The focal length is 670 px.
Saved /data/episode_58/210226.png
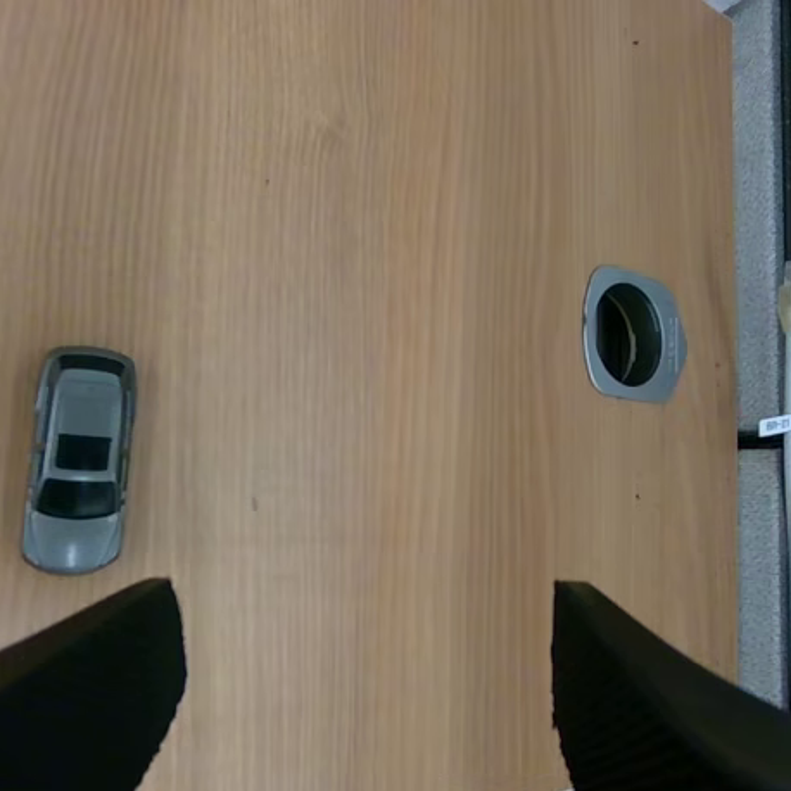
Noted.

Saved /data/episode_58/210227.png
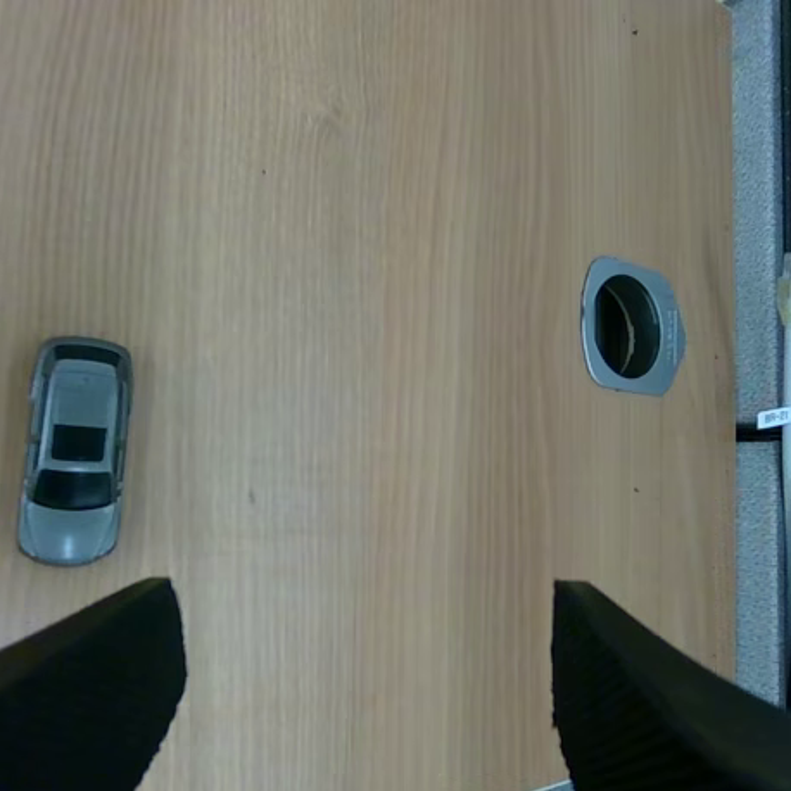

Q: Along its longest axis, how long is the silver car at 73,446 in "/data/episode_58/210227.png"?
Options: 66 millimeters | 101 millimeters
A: 66 millimeters
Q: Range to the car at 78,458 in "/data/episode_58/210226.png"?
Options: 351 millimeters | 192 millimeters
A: 192 millimeters
